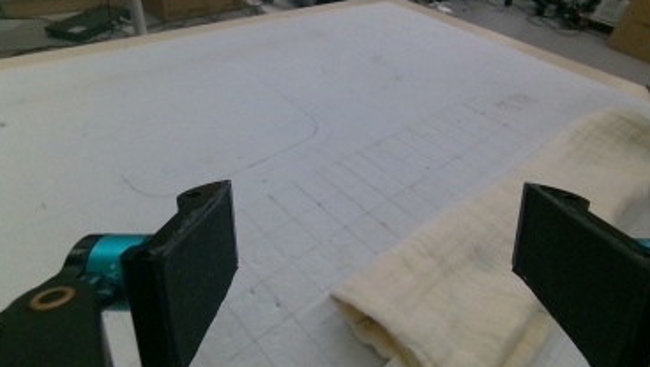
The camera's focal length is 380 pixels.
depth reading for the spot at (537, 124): 0.338 metres
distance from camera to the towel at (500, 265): 0.194 metres
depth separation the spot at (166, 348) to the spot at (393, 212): 0.169 metres
